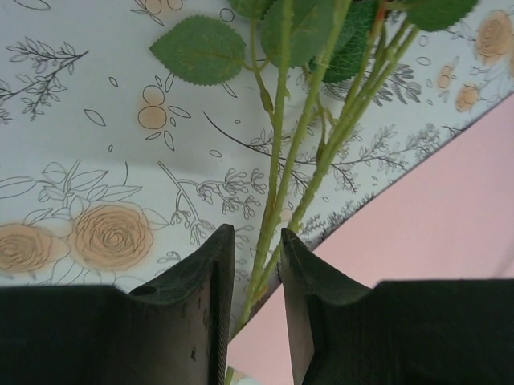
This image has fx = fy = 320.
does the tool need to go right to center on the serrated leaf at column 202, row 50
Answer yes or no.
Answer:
No
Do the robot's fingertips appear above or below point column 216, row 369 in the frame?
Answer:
Above
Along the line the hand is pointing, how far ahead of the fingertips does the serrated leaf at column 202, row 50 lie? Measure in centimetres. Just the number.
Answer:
6.0
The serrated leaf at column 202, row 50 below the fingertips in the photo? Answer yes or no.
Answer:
No
